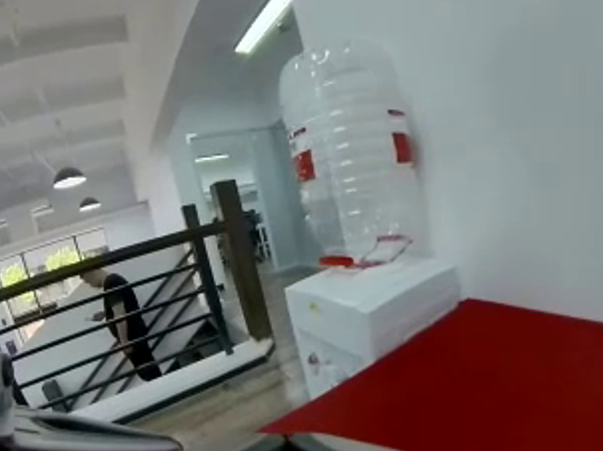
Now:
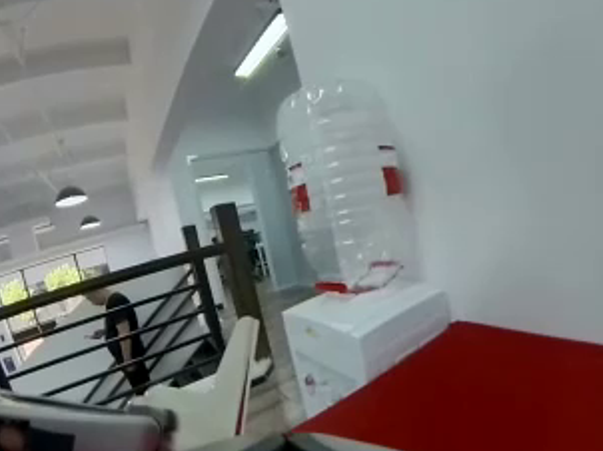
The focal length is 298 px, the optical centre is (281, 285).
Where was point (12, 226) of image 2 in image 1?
[11, 210]
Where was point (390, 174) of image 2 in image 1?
[400, 141]
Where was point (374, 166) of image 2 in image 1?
[383, 131]
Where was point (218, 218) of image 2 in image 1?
[219, 196]
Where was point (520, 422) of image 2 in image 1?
[538, 403]
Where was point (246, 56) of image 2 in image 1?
[247, 32]
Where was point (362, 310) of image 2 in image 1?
[369, 285]
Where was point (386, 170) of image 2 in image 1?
[396, 136]
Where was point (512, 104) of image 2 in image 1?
[528, 70]
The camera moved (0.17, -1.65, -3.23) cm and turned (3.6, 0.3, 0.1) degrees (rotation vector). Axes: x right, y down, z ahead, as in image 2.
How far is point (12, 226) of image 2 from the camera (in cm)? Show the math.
Match in image 1: (11, 210)
Lens distortion: too large to triangulate
Estimated depth ≈ 446.8 cm
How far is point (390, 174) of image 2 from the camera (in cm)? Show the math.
Match in image 1: (400, 141)
Lens distortion: too large to triangulate
Estimated depth ≈ 55.5 cm
